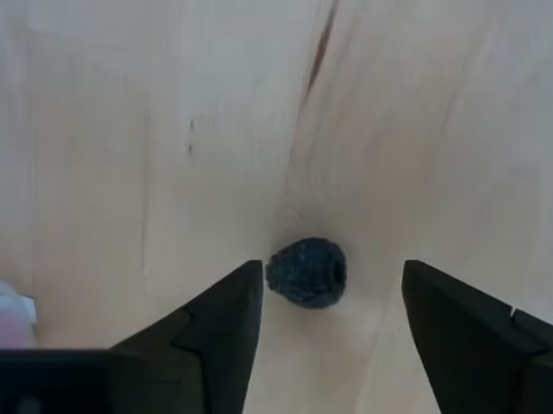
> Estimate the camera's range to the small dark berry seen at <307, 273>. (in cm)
Roughly 11.8 centimetres from the viewpoint.
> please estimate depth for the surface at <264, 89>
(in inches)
Somewhere near 4.6 inches.
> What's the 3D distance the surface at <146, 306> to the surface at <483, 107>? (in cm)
They're about 13.6 centimetres apart.
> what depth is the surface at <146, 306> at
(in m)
It's about 0.144 metres away.
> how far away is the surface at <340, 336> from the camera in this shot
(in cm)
Depth: 13.8 centimetres.
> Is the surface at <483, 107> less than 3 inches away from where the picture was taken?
Nope.
